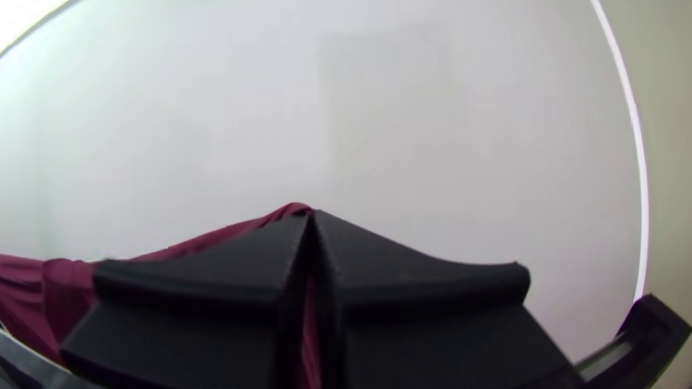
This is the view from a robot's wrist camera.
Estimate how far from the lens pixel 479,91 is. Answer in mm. Pixel 479,91 sits about 475 millimetres away.
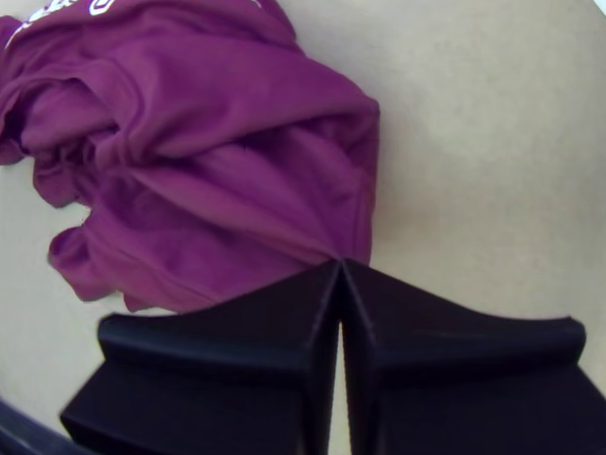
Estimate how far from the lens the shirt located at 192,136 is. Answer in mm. The shirt located at 192,136 sits about 139 millimetres away.
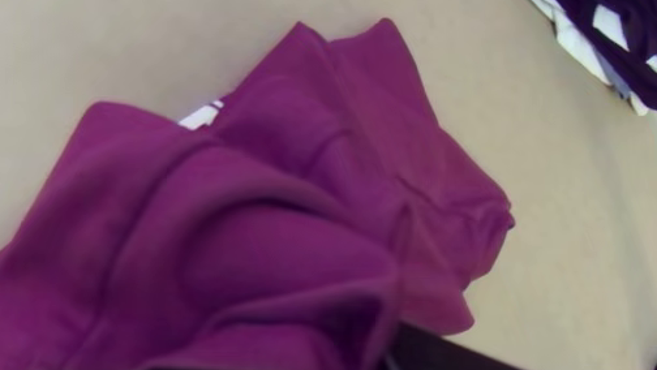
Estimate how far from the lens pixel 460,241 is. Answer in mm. Pixel 460,241 sits about 260 millimetres away.
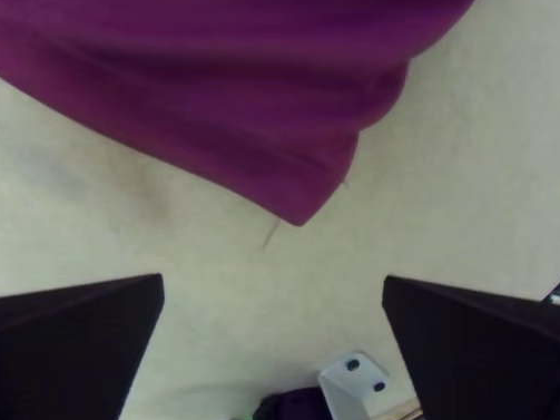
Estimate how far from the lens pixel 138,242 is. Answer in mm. Pixel 138,242 sits about 138 millimetres away.
